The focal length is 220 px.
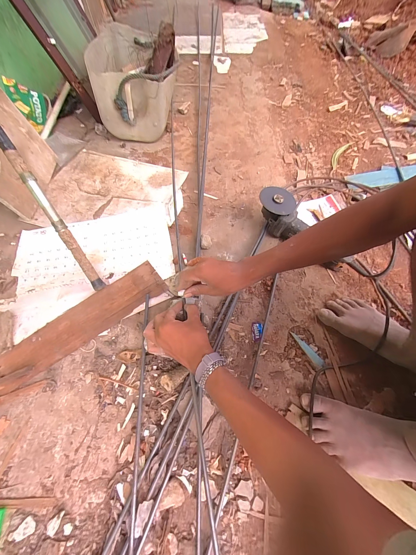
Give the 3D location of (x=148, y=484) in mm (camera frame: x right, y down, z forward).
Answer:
(-99, 346, 362)

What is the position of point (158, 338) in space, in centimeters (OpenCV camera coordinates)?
(-9.0, 11.1, 39.2)

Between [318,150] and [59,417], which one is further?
[318,150]

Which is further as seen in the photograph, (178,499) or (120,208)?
(120,208)

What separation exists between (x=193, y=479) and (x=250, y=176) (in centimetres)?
81.9

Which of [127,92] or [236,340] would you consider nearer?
[236,340]

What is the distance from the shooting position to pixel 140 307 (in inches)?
20.85

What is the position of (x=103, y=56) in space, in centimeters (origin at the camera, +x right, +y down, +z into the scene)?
(-35.5, -75.2, 73.5)

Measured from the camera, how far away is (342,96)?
3.796 ft

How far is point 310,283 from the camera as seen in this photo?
56.5cm

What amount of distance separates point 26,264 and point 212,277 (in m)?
0.537

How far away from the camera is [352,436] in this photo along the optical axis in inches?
14.96

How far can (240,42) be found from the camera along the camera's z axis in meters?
1.261

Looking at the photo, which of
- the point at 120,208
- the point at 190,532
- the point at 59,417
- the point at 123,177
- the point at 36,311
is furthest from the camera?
the point at 123,177

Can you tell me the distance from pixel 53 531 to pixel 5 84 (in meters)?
1.243

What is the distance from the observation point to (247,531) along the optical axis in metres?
0.349

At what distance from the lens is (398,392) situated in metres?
0.448

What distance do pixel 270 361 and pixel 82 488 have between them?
41.3cm

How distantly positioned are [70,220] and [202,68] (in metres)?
1.060

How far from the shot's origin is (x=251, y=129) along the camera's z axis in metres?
0.899

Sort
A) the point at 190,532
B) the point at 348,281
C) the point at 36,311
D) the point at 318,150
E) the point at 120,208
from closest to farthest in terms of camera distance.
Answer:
the point at 190,532, the point at 36,311, the point at 348,281, the point at 120,208, the point at 318,150

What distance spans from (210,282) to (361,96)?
1.474m

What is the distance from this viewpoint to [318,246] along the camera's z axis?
1.193 feet
